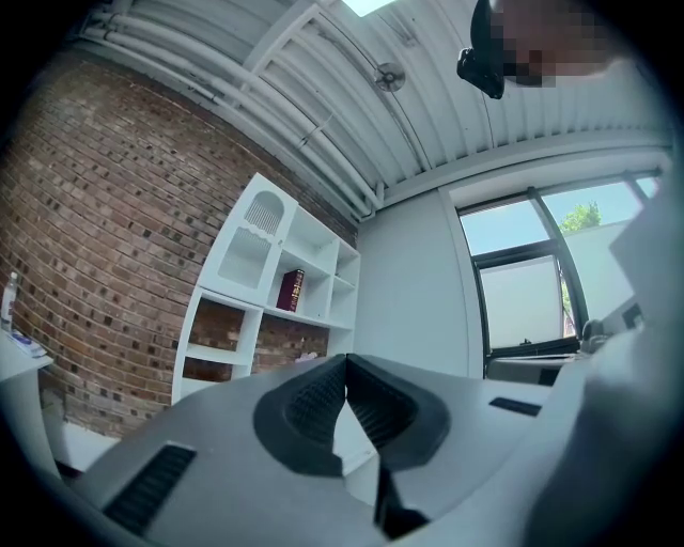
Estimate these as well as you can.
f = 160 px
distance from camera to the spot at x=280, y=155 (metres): 1.23
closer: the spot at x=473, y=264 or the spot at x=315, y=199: spot at x=473, y=264
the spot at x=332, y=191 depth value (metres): 1.50
